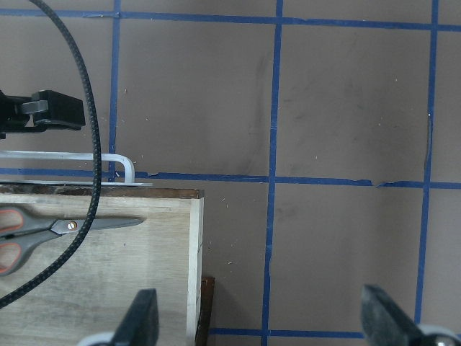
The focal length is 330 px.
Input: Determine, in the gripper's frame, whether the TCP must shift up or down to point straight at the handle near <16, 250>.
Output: Down.
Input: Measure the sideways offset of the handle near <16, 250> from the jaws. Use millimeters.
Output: Left: 264 mm.
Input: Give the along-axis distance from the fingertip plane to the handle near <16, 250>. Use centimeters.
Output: Approx. 22.0 cm.
